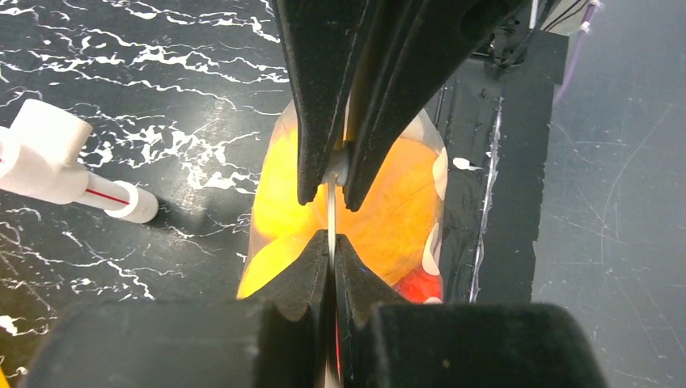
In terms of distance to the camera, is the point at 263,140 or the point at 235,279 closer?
the point at 235,279

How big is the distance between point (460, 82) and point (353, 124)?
34.3 centimetres

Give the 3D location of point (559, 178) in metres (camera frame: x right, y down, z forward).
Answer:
(0.232, -0.020, 0.361)

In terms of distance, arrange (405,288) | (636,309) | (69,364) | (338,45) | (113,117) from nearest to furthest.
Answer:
(69,364)
(338,45)
(405,288)
(636,309)
(113,117)

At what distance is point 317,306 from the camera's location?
7.5 cm

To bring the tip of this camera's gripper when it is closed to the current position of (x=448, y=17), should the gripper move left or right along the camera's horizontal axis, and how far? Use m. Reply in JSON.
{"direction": "right", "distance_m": 0.023}

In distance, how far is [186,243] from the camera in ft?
1.175

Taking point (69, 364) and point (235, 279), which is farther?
point (235, 279)

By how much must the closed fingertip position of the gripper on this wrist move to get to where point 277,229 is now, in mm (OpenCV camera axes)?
(-29, -1, 38)

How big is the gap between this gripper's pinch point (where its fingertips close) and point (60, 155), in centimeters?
19.7

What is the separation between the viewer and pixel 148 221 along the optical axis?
1.148 feet

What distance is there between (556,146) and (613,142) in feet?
0.199

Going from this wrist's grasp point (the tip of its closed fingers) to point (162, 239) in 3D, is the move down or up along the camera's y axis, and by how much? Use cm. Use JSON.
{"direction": "down", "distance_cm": 2.6}

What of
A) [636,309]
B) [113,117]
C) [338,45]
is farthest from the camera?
[113,117]

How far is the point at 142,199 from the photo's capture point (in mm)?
330

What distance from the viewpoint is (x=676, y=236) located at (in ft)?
1.127

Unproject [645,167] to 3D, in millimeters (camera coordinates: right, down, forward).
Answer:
(322, -31, 360)

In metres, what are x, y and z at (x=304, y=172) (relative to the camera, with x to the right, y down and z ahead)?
(-0.010, -0.007, 0.105)

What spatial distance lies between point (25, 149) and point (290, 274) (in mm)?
207

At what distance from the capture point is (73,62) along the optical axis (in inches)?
16.23

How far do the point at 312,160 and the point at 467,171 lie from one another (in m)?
0.305

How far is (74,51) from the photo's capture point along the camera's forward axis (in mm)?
416

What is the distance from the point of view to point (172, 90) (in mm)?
399

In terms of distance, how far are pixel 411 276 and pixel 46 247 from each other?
38.8cm

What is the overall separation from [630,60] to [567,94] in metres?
0.087

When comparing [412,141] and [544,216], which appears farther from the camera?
[544,216]

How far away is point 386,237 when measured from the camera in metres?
0.168
